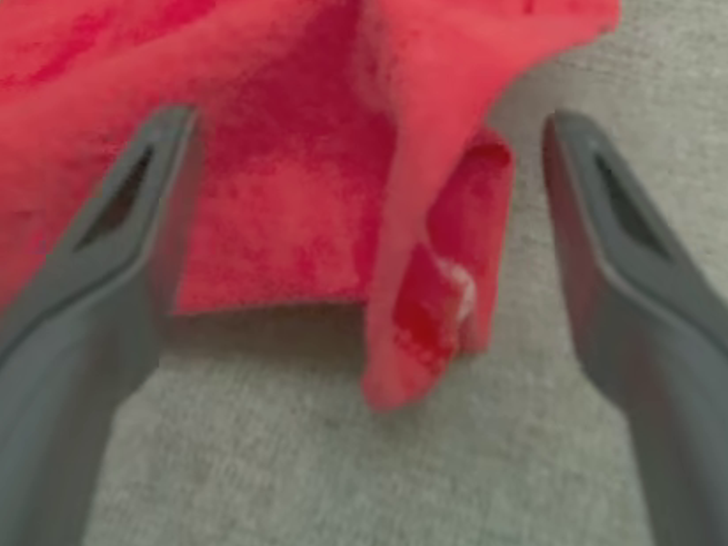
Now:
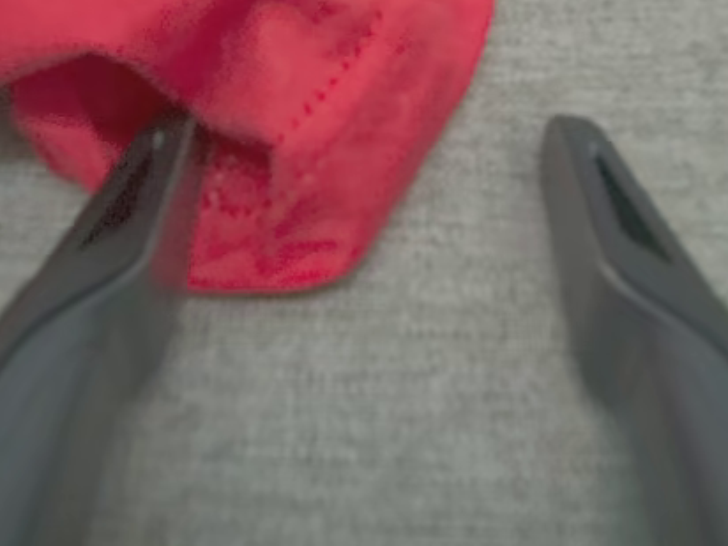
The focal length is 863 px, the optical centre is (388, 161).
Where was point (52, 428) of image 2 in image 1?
on the gripper
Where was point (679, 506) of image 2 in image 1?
on the gripper
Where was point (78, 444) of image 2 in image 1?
on the gripper
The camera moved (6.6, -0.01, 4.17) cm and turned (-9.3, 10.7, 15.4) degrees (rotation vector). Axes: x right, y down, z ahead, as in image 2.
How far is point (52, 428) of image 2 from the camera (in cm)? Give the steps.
In image 1: it moves with the camera, so can't triangulate
Depth ≈ 6.9 cm
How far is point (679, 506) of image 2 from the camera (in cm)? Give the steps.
In image 1: it moves with the camera, so can't triangulate
Depth ≈ 7.0 cm
